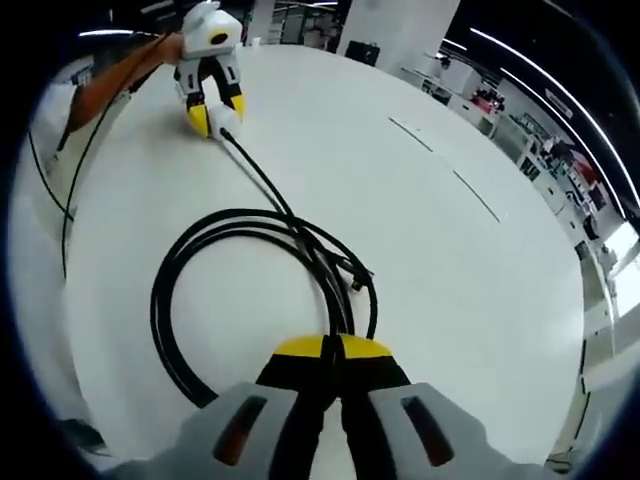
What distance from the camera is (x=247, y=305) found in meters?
0.136

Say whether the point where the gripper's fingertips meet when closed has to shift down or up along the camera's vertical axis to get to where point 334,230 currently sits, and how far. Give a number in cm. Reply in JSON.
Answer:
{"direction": "up", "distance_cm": 6.8}

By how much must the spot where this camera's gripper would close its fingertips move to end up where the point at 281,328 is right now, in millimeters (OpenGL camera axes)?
(-46, -2, -6)

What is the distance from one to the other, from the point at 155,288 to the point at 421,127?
0.550 metres

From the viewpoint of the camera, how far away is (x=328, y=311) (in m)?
0.143

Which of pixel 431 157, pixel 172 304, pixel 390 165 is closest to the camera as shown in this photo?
pixel 172 304

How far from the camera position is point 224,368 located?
4.26 inches

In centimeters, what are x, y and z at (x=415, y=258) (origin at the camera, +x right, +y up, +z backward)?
(8.0, -1.4, -19.2)

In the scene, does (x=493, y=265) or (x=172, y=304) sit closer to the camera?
(x=172, y=304)

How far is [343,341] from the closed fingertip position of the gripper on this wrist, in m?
0.032

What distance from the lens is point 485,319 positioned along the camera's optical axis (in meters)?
0.172

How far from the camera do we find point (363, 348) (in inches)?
3.53

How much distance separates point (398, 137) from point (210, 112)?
31.0 cm

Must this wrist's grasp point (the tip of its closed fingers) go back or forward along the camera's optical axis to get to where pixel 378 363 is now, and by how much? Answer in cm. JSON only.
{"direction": "back", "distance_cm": 5.0}

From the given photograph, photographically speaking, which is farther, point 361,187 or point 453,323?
point 361,187

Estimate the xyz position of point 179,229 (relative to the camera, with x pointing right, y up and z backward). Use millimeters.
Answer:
(-135, 13, -152)

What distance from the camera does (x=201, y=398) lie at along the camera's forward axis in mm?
89

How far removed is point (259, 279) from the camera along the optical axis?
0.487ft

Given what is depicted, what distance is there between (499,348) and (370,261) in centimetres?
18.2

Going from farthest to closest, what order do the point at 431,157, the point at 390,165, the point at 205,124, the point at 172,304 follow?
the point at 431,157 > the point at 390,165 > the point at 205,124 > the point at 172,304

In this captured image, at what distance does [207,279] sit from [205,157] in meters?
0.159

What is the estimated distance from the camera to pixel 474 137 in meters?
0.567

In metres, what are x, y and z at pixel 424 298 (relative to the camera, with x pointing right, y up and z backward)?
(0.082, -0.048, -0.170)

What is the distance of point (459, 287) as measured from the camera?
0.610ft

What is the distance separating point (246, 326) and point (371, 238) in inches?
5.12

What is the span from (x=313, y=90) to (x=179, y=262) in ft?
1.531

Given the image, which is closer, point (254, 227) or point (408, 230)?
point (254, 227)
